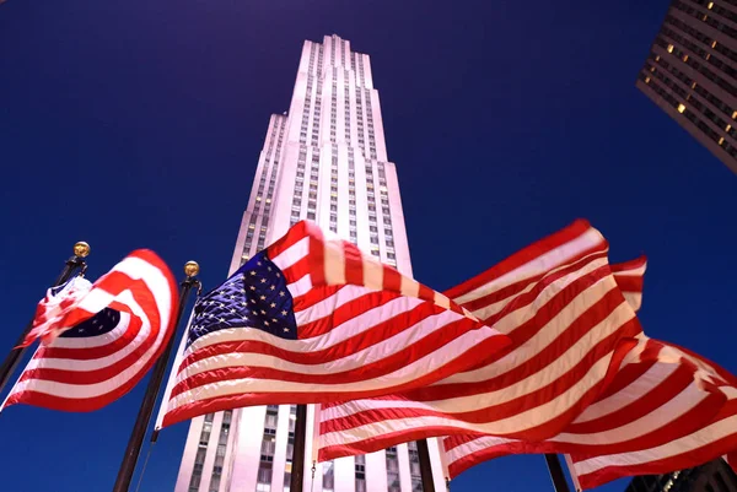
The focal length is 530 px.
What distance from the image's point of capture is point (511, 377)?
8719 mm

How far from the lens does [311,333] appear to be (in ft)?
28.7

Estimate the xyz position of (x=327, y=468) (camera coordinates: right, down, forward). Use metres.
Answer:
(-2.87, 15.52, 36.97)

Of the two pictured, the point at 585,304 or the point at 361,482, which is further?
the point at 361,482

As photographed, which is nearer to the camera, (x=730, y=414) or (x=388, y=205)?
(x=730, y=414)

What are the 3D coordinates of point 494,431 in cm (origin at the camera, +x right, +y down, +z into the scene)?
(195, 287, 820)

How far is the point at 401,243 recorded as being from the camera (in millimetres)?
58281

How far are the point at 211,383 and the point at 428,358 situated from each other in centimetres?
341

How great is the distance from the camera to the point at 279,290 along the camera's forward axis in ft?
28.8

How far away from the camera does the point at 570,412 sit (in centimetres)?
789

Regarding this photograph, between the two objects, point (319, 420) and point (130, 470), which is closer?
point (130, 470)

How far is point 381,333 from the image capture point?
8.90 metres

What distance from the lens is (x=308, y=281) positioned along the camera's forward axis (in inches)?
343

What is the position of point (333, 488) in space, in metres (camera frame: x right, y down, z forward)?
(-2.35, 16.30, 35.50)

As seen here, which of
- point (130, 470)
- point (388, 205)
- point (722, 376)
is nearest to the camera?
point (130, 470)

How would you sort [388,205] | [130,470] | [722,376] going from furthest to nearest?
[388,205]
[722,376]
[130,470]

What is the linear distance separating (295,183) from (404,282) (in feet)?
194

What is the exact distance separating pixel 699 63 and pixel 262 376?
6779 centimetres

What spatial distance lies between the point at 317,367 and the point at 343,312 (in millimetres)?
1022

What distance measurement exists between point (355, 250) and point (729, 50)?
210 ft

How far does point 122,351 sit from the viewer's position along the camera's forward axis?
30.7 ft

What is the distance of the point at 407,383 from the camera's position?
331 inches

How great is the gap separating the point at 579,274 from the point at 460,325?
2.32 metres
